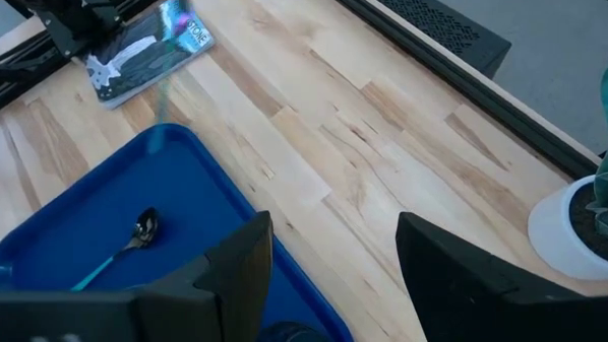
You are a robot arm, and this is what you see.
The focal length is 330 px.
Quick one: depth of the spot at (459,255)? ~7.3 cm
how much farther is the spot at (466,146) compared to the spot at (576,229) ~12.4 cm
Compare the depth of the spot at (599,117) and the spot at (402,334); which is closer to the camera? The spot at (402,334)
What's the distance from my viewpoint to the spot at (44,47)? ~65.2 cm
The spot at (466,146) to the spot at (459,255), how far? ~41.1 cm
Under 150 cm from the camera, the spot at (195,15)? Yep
